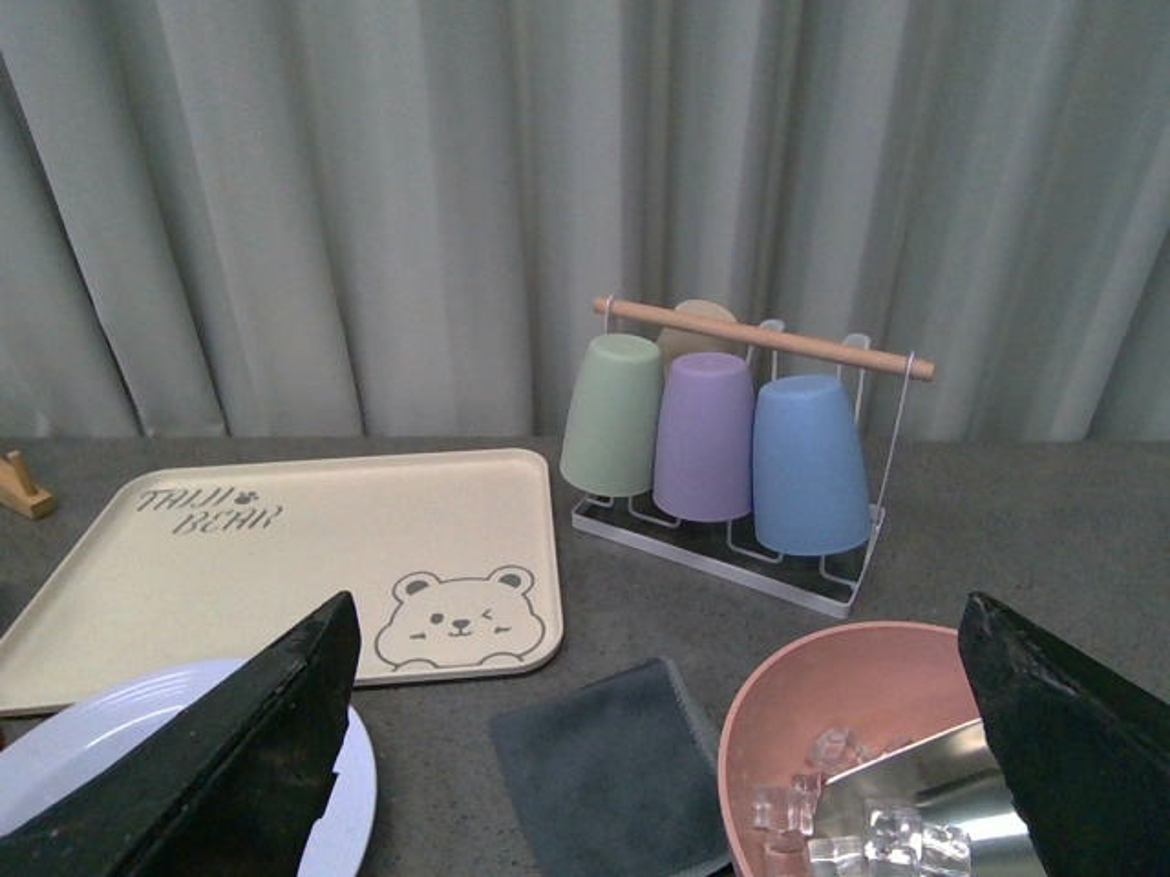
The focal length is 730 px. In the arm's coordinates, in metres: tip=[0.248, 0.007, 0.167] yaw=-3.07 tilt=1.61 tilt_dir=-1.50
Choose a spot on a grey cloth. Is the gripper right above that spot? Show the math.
Grey cloth: pixel (607, 762)
Where the gripper would land: below the picture
Offset right in the picture ≈ -0.005 m
Offset up in the picture ≈ 0.198 m
Picture right, in the arm's axes = (cos(yaw), sin(yaw)) = (cos(-3.07), sin(-3.07)) = (-0.997, -0.072)
Picture up, in the arm's axes = (-sin(yaw), cos(yaw)) = (0.072, -0.997)
Move = offset right · picture right + offset up · picture up = -0.005 · (-0.997, -0.072) + 0.198 · (0.072, -0.997) = (0.019, -0.197) m
Goal = tip + move = (0.248, 0.007) + (0.019, -0.197) = (0.267, -0.190) m
Distance to move = √(0.019² + (-0.197)²) = 0.198 m
Lined up (within 0.02 m)? 0.198 ≥ 0.02, so no
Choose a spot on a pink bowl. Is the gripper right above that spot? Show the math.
Pink bowl: pixel (887, 680)
Where the gripper would land: below the picture
Offset right in the picture ≈ 0.143 m
Offset up in the picture ≈ 0.200 m
Picture right, in the arm's axes = (cos(yaw), sin(yaw)) = (cos(-3.07), sin(-3.07)) = (-0.997, -0.072)
Picture up, in the arm's axes = (-sin(yaw), cos(yaw)) = (0.072, -0.997)
Move = offset right · picture right + offset up · picture up = 0.143 · (-0.997, -0.072) + 0.200 · (0.072, -0.997) = (-0.128, -0.210) m
Goal = tip + move = (0.248, 0.007) + (-0.128, -0.210) = (0.120, -0.203) m
Distance to move = √((-0.128)² + (-0.210)²) = 0.246 m
Lined up (within 0.02 m)? 0.246 ≥ 0.02, so no
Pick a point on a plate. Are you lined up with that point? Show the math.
Plate: pixel (70, 748)
Where the gripper would land: below the picture
Offset right in the picture ≈ -0.305 m
Offset up in the picture ≈ 0.199 m
Picture right, in the arm's axes = (cos(yaw), sin(yaw)) = (cos(-3.07), sin(-3.07)) = (-0.997, -0.072)
Picture up, in the arm's axes = (-sin(yaw), cos(yaw)) = (0.072, -0.997)
Move = offset right · picture right + offset up · picture up = -0.305 · (-0.997, -0.072) + 0.199 · (0.072, -0.997) = (0.318, -0.176) m
Goal = tip + move = (0.248, 0.007) + (0.318, -0.176) = (0.566, -0.169) m
Distance to move = √(0.318² + (-0.176)²) = 0.363 m
Lined up (within 0.02 m)? 0.363 ≥ 0.02, so no
